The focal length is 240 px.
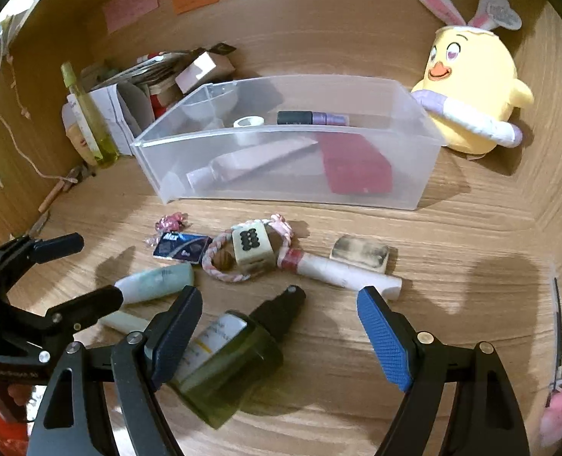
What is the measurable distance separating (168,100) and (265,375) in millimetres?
392

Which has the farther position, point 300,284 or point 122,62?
point 122,62

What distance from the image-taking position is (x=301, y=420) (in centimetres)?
9.7

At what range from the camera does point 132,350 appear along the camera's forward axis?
60 mm

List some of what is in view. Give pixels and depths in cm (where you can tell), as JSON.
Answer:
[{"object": "worn rectangular block", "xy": [359, 252], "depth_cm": 15.3}, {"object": "blocky die-shaped charm", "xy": [249, 244], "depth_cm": 15.6}, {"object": "glossy dark sachet", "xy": [181, 247], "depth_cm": 18.0}, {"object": "yellow plush chick", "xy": [473, 86]}, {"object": "clear plastic bin", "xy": [416, 136]}, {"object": "crinkly pink wrapper", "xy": [171, 219], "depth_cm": 20.4}]

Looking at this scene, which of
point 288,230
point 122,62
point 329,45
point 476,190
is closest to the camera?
point 288,230

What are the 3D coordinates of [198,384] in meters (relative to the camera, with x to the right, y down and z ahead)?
(-0.033, 0.064, 0.076)

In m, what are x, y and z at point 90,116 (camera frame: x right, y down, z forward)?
(-0.314, -0.187, 0.261)

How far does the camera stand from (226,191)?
211 mm

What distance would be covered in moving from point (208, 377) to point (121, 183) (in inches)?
12.21

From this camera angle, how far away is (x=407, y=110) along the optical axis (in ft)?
0.64

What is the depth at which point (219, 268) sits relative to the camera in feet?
0.55

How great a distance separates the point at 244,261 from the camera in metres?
0.15

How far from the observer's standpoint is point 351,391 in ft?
0.34

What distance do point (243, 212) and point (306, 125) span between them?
9.6 centimetres

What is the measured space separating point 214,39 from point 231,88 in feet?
0.48

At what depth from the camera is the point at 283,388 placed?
0.11 meters

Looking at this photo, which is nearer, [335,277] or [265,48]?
[335,277]
